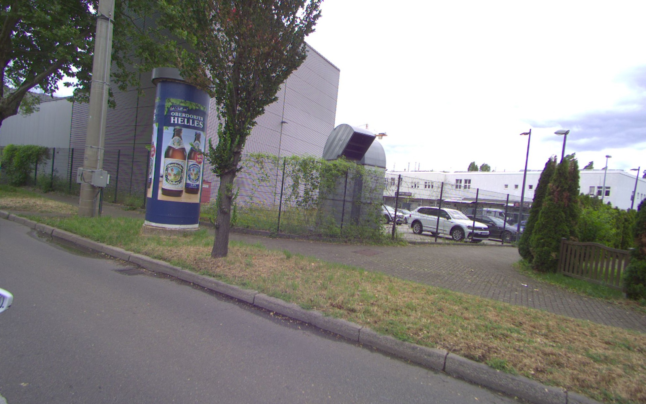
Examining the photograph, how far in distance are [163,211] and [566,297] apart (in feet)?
31.7

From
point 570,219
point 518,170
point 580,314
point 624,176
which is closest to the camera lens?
point 580,314

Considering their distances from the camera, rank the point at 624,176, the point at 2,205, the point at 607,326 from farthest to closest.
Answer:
the point at 624,176 → the point at 2,205 → the point at 607,326

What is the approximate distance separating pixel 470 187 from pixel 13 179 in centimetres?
7271

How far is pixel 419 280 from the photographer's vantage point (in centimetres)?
733

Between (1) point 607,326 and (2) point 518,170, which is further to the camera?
(2) point 518,170

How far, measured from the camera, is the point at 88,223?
9.26m

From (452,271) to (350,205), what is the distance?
5.39 m

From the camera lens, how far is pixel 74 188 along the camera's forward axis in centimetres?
1871

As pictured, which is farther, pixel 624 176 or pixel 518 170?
pixel 518 170

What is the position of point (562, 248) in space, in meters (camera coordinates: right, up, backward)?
(6.66, -1.01, -9.28)

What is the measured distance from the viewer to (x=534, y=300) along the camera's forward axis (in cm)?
662

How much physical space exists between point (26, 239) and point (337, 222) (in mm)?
9085

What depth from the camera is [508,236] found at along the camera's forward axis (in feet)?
64.4

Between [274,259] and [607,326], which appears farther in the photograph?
[274,259]

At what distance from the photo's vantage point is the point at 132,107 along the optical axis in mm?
20963

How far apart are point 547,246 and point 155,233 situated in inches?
424

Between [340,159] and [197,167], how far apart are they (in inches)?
196

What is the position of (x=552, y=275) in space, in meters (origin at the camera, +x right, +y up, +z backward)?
(6.26, -1.72, -9.12)

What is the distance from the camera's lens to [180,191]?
862 cm

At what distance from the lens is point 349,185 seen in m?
12.1

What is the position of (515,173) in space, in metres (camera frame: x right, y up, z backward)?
(36.94, 7.03, -64.24)

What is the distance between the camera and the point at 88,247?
7.65 metres
